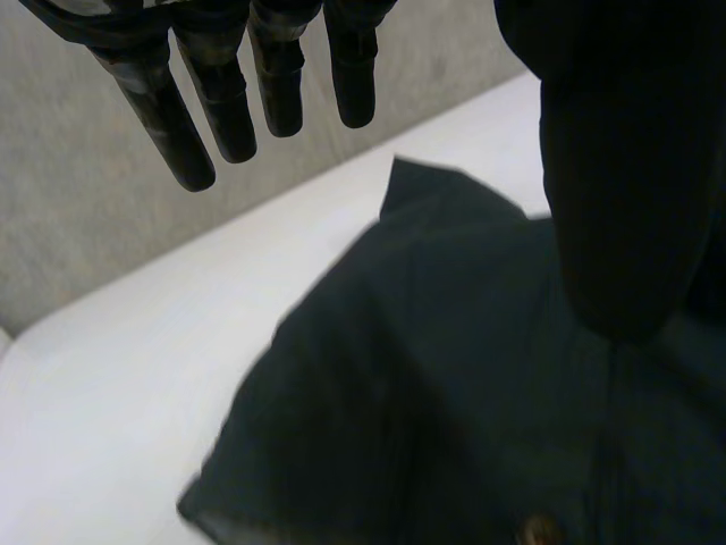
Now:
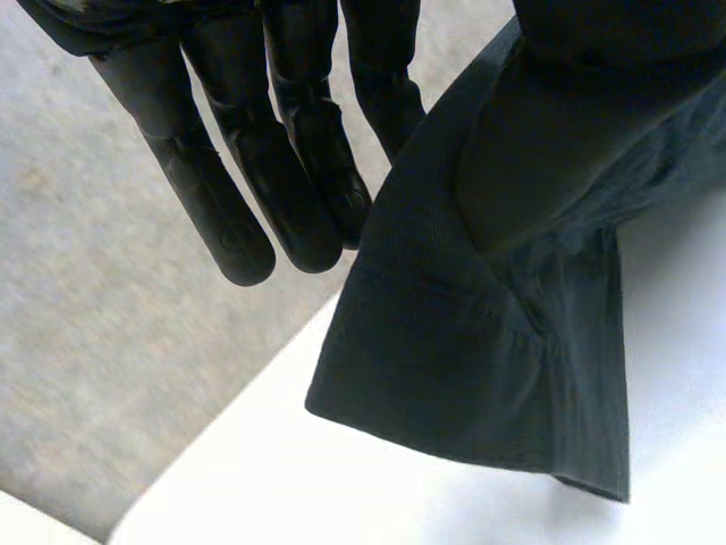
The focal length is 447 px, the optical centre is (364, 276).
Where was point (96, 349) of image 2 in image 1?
[49, 143]
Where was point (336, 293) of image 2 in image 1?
[313, 178]
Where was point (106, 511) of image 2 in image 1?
[23, 310]
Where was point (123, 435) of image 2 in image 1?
[57, 241]
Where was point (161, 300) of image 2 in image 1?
[130, 117]
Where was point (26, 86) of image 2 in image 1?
out of view
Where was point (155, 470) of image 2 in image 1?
[83, 288]
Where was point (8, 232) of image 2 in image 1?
out of view
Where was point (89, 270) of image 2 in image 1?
[59, 56]
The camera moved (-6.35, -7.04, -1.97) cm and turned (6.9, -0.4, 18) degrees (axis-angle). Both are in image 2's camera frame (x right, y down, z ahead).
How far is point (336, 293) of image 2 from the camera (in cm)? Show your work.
In image 1: (313, 178)
Lens distortion: small
Corrected for the turn = (313, 178) rotated by (-6.9, 0.4, -18) degrees = (298, 252)
Disparity in y = 252 − 293 = -41 px
Pixels from centre = 252 − 276 = -24 px
Depth = (focal length × move down − pixels from centre × move ahead) / disparity = (447 × (-7.04) − (-24) × (-1.97)) / (-41) = (-3146.88 − 47.28) / (-41) = -3194.16 / (-41) = 77.9 cm
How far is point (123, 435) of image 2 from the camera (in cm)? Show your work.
In image 1: (57, 241)
Lens distortion: small
Corrected for the turn = (57, 241) rotated by (-6.9, 0.4, -18) degrees = (71, 391)
Disparity in x = 71 − 123 = -52 px
Pixels from centre = 71 − 364 = -293 px
Depth = (focal length × move right − pixels from centre × move ahead) / disparity = (447 × (-6.35) − (-293) × (-1.97)) / (-52) = (-2838.45 − 577.21) / (-52) = -3415.66 / (-52) = 65.7 cm
